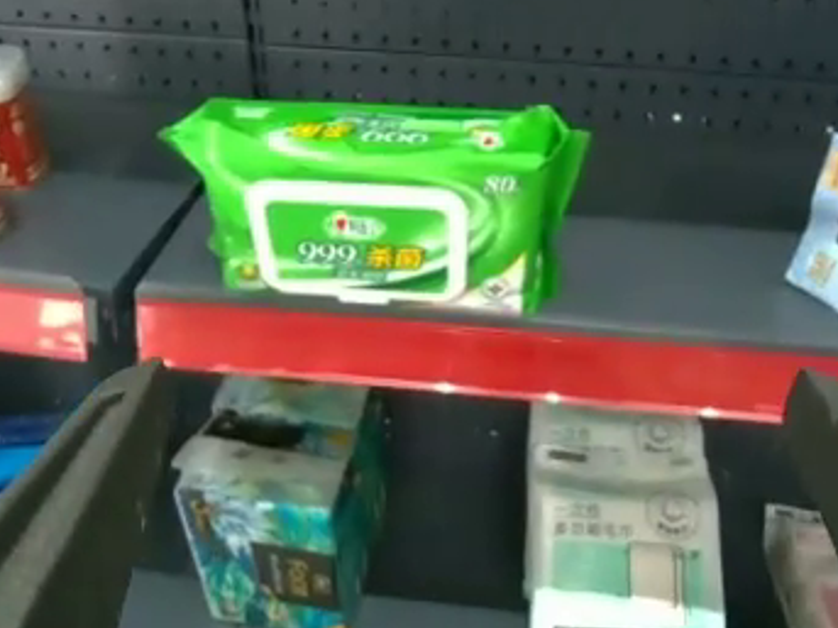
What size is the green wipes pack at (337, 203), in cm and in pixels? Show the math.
True span ≈ 18.6 cm
Endpoints: (211, 200), (563, 211)
Span in the image = √((563 − 211)² + (211 − 200)²) = 352 px
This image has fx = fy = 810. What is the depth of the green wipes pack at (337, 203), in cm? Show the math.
Depth = focal length × true span / span in the image = 810 × 18.6 / 352 = 42.8 cm
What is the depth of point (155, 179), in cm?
56.6
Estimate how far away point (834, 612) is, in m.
0.742
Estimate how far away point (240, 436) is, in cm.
66.4
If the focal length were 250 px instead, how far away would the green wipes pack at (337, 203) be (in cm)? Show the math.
Depth = focal length × true span / span in the image = 250 × 18.6 / 352 = 13.2 cm
